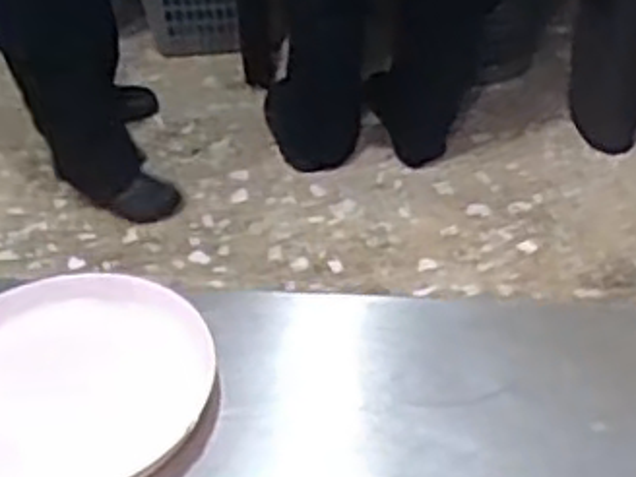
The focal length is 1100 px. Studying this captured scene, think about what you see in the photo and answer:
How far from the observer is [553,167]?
2066mm

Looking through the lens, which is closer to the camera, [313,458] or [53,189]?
[313,458]

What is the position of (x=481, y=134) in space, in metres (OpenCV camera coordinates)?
(0.317, -0.201, 2.106)

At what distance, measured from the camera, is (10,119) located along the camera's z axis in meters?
2.17

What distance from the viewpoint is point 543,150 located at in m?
2.09

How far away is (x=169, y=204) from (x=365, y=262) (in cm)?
37.9

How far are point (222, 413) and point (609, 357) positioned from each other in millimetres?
246

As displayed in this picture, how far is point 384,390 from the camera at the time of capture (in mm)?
695

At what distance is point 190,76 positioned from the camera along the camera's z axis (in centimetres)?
228.3

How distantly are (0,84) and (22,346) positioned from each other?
1627 millimetres

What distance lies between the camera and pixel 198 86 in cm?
226.3

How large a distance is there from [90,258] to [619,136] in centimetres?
103.8

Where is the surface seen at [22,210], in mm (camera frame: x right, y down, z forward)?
(-518, -51, 1987)

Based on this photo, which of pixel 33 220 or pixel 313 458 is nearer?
pixel 313 458

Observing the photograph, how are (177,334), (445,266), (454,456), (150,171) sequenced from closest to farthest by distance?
(454,456) < (177,334) < (445,266) < (150,171)

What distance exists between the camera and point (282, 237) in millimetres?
1903

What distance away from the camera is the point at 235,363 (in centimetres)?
70.6

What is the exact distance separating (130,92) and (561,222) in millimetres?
909

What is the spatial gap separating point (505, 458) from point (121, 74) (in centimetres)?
180.3

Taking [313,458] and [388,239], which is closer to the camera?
[313,458]

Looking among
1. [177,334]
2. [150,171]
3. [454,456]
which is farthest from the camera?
[150,171]

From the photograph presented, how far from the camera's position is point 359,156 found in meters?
2.06

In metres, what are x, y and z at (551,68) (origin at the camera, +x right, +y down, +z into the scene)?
(0.474, -0.344, 2.195)
